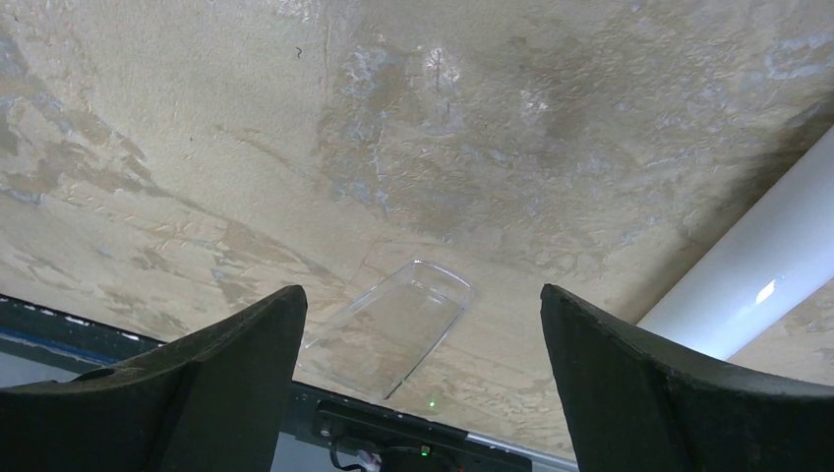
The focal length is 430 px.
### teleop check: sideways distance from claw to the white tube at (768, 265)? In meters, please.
Right: 0.122 meters.

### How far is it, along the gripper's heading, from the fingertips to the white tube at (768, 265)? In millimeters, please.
12 millimeters.

